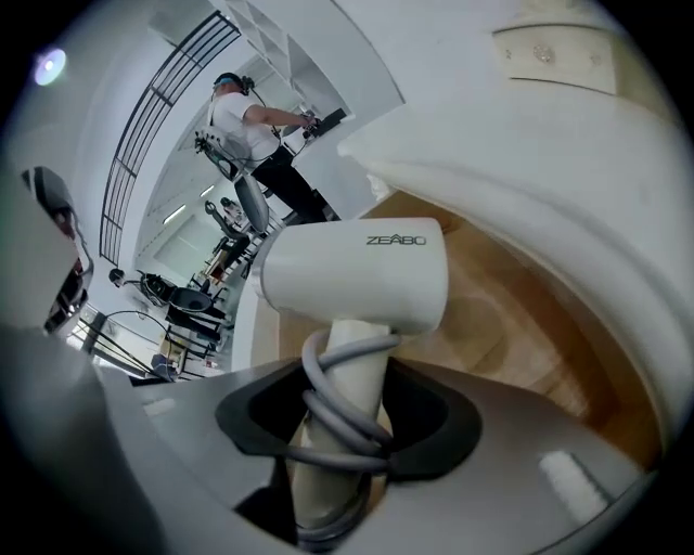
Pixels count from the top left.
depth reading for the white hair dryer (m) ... 0.08
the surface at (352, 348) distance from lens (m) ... 0.08
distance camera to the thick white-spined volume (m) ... Thick white-spined volume not found.
